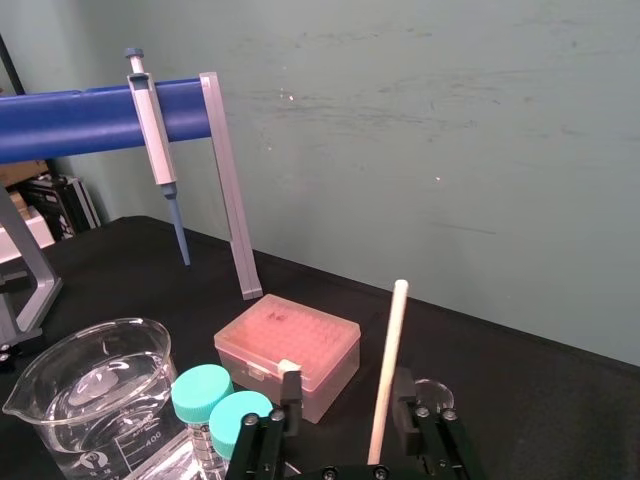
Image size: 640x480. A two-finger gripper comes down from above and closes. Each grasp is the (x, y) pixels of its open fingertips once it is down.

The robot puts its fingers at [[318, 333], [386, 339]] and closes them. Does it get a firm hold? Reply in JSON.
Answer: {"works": false, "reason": "finger_hits_object"}

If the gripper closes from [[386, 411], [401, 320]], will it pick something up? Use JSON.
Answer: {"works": true}

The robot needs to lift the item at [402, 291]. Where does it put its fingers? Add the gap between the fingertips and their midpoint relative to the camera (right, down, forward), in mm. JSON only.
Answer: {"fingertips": [[363, 355], [427, 365]], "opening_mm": 28, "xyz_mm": [31, 49, 170]}

